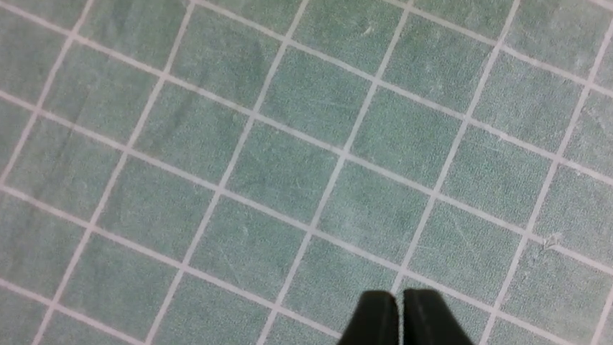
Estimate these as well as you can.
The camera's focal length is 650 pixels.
Taking depth into account, pixel (x=366, y=165) and pixel (x=210, y=21) are 0.104 m apart.
From pixel (x=416, y=2) to pixel (x=497, y=66) it is 0.051 m.
The distance separating pixel (x=269, y=95) and pixel (x=397, y=171) is roughly 0.073 m.
From the lens, pixel (x=497, y=66) is about 0.313 m away.
